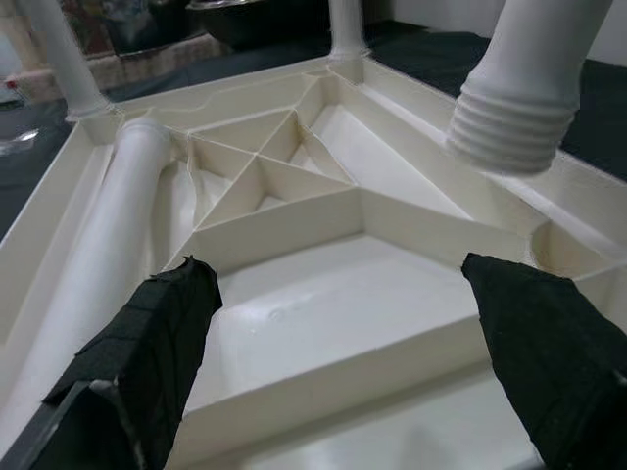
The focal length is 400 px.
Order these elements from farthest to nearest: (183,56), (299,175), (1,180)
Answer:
(183,56) → (1,180) → (299,175)

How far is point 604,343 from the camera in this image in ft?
0.20

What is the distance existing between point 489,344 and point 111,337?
0.258 feet

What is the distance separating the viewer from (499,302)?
3.43 inches

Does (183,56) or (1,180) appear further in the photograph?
(183,56)

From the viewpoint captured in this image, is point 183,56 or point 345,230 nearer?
point 345,230

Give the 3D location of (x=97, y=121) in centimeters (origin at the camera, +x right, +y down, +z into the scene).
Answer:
(-23.3, -11.9, 42.1)

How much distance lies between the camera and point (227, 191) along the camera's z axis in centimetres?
24.2

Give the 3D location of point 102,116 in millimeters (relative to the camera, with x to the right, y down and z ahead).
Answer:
(-230, -126, 424)

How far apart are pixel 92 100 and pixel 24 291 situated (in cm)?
29.5

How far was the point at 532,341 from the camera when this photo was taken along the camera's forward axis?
2.94 inches

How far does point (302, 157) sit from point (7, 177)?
318 millimetres

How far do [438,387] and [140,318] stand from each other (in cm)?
12.4

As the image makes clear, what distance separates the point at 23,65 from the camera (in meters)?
0.92

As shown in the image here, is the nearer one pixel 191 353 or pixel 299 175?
pixel 191 353

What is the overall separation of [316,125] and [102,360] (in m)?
0.35

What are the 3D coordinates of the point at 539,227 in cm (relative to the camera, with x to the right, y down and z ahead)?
(10.6, -0.3, 19.0)

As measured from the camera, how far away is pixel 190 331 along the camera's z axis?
8.5 centimetres

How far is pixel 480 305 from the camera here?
9.8cm

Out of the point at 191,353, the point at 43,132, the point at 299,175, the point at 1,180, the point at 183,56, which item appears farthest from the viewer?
the point at 183,56

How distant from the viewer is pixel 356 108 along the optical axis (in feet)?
1.26

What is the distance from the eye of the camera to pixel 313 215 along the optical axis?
0.22 metres

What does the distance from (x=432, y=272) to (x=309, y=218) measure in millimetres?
72
